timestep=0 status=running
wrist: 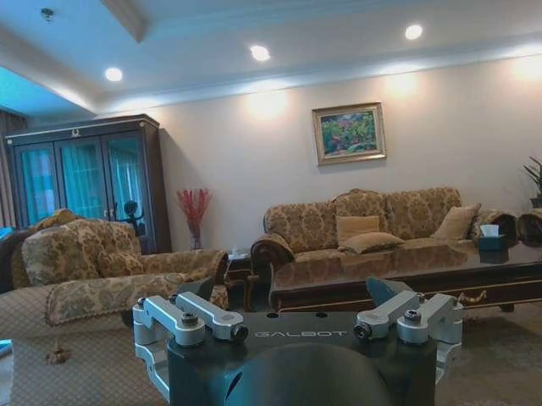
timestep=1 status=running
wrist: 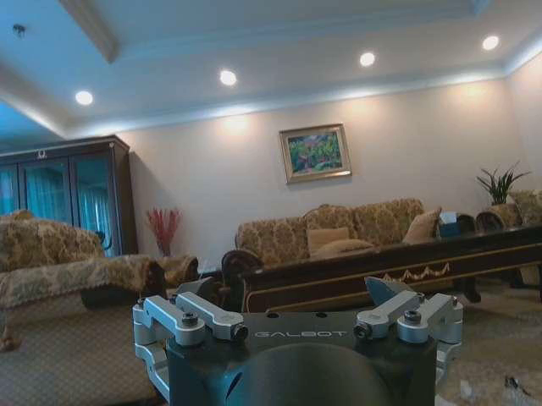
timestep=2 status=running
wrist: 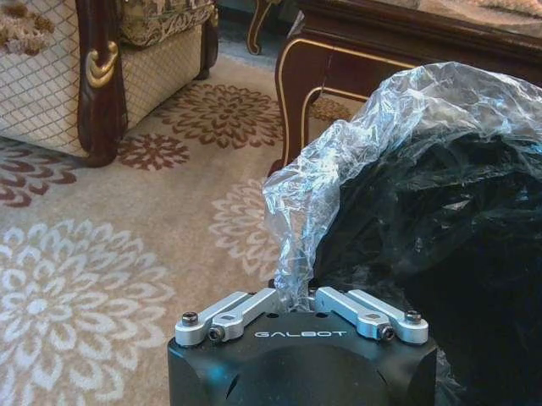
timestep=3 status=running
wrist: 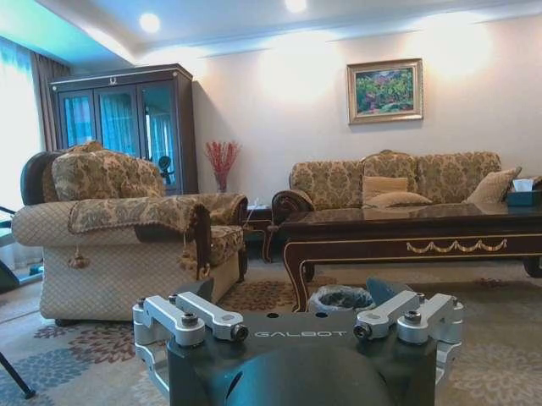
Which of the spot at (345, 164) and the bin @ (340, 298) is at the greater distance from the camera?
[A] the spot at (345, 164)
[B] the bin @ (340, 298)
[A]
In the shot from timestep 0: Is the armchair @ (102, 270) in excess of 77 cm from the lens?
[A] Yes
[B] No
[A]
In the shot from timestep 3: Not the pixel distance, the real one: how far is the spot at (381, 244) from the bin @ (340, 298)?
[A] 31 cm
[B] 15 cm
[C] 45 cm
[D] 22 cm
[C]
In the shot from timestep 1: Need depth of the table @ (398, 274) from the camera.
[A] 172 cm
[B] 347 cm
[A]
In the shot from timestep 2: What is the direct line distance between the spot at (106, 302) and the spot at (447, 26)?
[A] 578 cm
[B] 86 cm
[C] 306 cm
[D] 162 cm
[B]
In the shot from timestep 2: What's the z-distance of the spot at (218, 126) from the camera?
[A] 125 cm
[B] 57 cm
[A]
